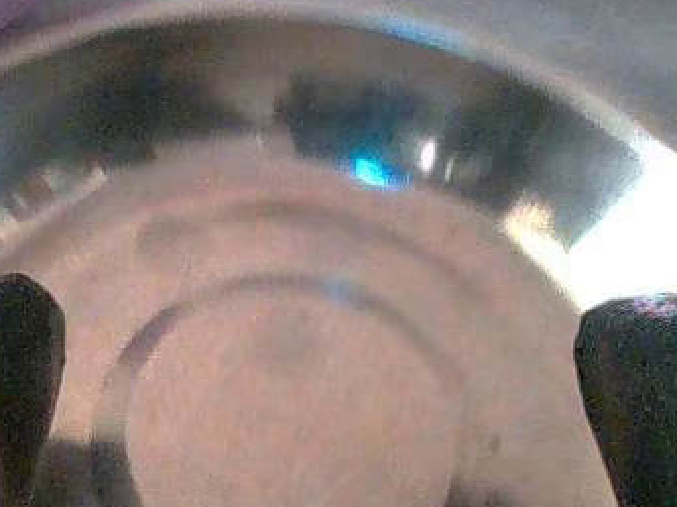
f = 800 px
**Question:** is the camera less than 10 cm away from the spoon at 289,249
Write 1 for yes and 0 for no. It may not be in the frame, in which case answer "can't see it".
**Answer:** can't see it

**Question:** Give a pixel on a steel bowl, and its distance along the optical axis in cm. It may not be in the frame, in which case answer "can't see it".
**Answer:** 276,405, 13 cm

